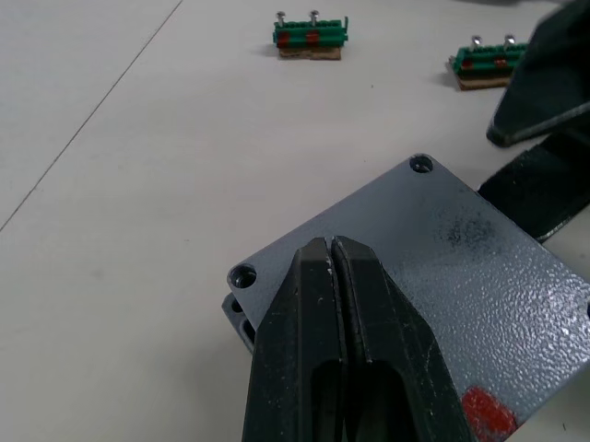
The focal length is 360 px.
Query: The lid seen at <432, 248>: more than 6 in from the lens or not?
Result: No
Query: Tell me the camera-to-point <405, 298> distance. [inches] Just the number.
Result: 3.0
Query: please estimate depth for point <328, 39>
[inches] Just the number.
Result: 9.4
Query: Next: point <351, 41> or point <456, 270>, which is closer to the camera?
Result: point <456, 270>
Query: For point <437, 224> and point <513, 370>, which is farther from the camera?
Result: point <437, 224>
